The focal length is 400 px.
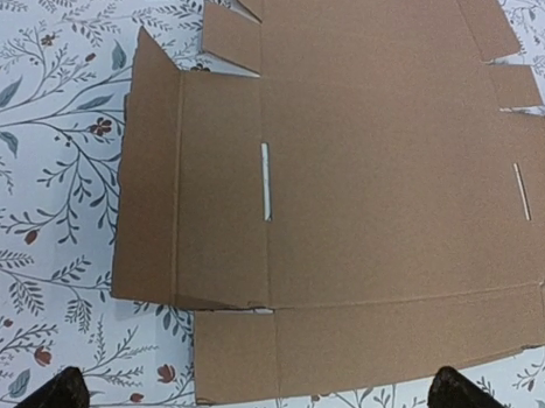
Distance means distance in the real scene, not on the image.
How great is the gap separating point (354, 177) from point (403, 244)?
0.208ft

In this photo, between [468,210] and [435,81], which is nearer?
[468,210]

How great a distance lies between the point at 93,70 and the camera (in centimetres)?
28.2

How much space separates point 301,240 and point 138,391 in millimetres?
148

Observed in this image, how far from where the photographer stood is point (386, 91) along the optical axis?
1.100 feet

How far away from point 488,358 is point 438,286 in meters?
0.079

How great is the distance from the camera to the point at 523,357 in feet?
0.931

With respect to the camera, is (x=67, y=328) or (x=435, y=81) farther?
(x=435, y=81)

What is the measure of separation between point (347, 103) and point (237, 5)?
136 mm

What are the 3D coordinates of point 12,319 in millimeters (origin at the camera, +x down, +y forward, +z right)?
(77, 214, -169)

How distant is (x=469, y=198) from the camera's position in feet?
1.047

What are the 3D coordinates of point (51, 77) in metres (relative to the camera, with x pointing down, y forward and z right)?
(-0.100, 0.272, -0.175)

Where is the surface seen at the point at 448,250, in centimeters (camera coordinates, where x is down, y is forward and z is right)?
(3.8, 29.8, 14.2)

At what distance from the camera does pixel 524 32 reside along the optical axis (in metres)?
0.438

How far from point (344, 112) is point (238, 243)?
0.141 meters

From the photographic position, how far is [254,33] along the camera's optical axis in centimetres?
32.1

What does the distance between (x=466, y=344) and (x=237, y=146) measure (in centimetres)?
23.5

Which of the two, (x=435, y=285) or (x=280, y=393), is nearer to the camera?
(x=280, y=393)

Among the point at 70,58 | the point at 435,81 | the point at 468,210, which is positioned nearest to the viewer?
the point at 70,58

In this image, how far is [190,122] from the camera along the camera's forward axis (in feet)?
0.932

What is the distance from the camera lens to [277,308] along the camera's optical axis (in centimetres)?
25.6

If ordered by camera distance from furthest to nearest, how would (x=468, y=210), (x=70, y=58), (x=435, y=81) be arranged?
(x=435, y=81) → (x=468, y=210) → (x=70, y=58)

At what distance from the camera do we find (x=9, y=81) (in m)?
0.263
